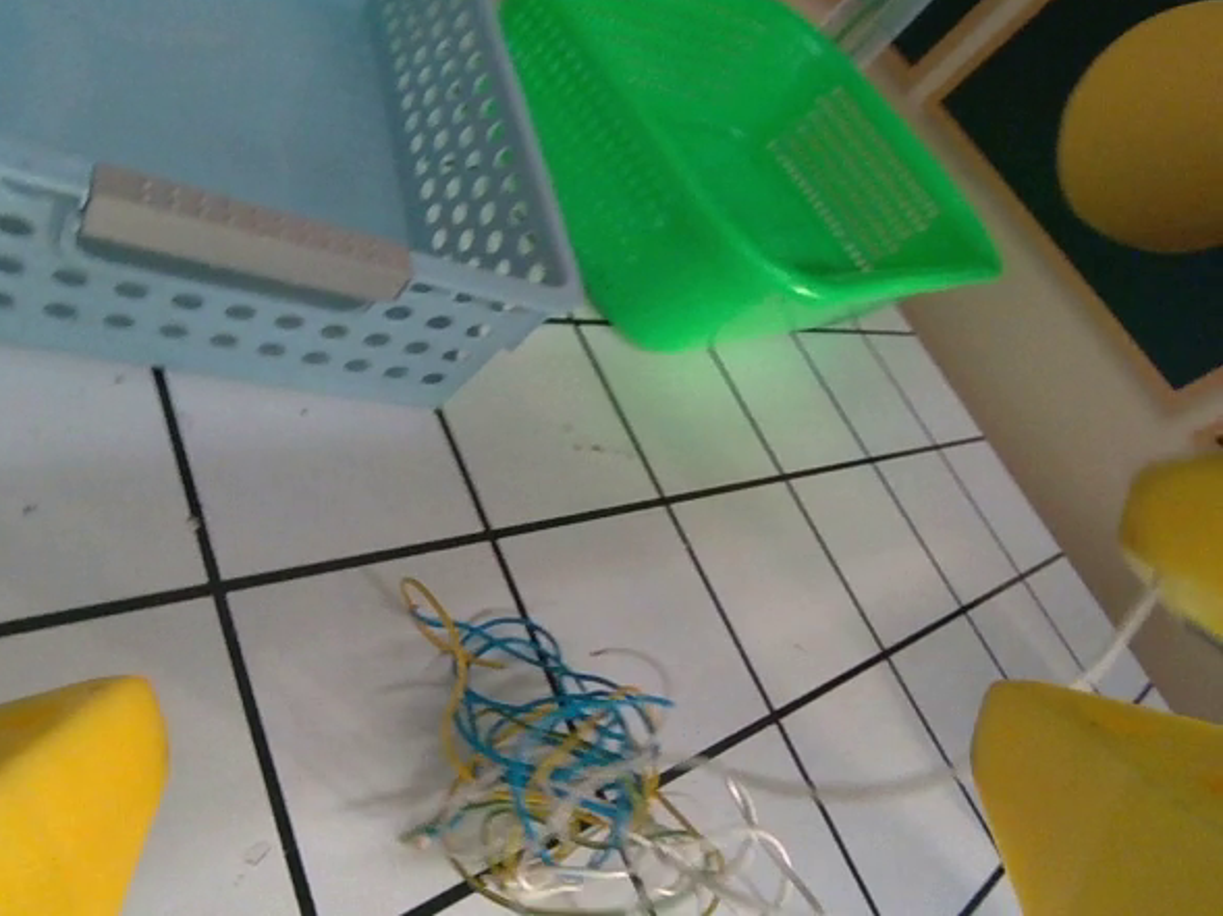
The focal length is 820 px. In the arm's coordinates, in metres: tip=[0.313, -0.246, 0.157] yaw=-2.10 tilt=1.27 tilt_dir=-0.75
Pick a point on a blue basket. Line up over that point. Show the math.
Blue basket: at (206, 252)
Going straight down, the gripper lands: below the picture
Gap right in the picture: about -0.056 m
Gap up in the picture: about 0.126 m
Picture right, in the arm's axes = (cos(yaw), sin(yaw)) = (cos(-2.10), sin(-2.10)) = (-0.505, -0.863)
Picture up, in the arm's axes = (-sin(yaw), cos(yaw)) = (0.863, -0.505)
Move = gap right * picture right + gap up * picture up = -0.056 * (-0.505, -0.863) + 0.126 * (0.863, -0.505) = (0.137, -0.015) m
Goal = tip + move = (0.313, -0.246) + (0.137, -0.015) = (0.450, -0.261) m
Length of the move = sqrt(0.137^2 + (-0.015)^2) = 0.138 m
Lined up to begin with (within 0.02 m)? 0.138 >= 0.02, so no
